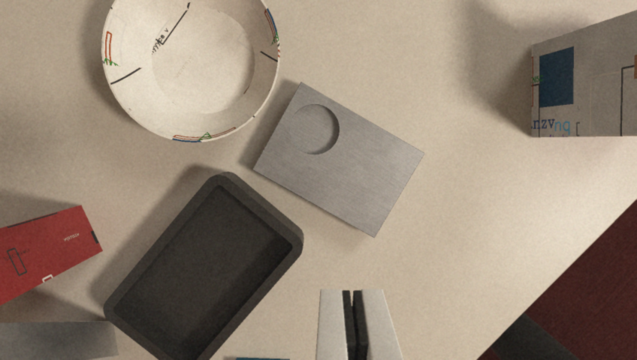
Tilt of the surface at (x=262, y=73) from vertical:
36 deg
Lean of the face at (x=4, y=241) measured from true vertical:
0 deg
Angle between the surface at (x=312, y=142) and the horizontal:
0 deg
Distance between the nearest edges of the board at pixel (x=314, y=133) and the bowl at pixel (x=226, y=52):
2 centimeters
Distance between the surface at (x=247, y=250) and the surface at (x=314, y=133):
11 centimeters
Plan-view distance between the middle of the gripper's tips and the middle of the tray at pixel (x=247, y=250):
12 centimeters
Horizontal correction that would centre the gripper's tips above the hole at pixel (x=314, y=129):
5 centimeters
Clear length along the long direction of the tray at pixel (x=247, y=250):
13 centimeters
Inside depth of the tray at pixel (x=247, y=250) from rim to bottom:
2 centimeters
